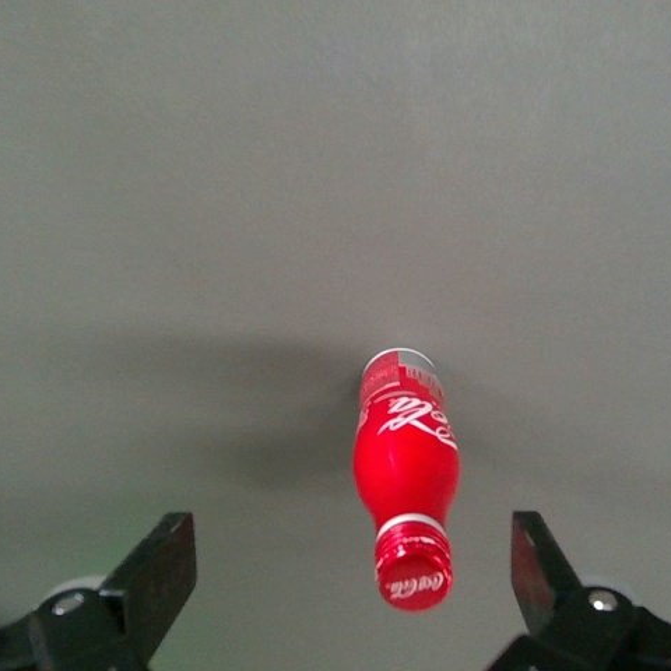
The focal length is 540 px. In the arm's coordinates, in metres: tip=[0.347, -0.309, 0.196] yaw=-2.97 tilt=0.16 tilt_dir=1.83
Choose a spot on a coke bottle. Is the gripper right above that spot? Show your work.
Coke bottle: pixel (407, 453)
Going straight down, the gripper lands at: (362, 330)
Gap right in the picture ~ 0.022 m
Gap up in the picture ~ -0.015 m
Picture right, in the arm's axes = (cos(yaw), sin(yaw)) = (cos(-2.97), sin(-2.97)) = (-0.985, -0.171)
Picture up, in the arm's axes = (-sin(yaw), cos(yaw)) = (0.171, -0.985)
Move = gap right * picture right + gap up * picture up = 0.022 * (-0.985, -0.171) + (-0.015) * (0.171, -0.985) = (-0.024, 0.011) m
Goal = tip + move = (0.347, -0.309) + (-0.024, 0.011) = (0.323, -0.298) m
Distance to move = sqrt((-0.024)**2 + 0.011**2) = 0.026 m
Lined up (within 0.02 m)? 0.026 >= 0.02, so no
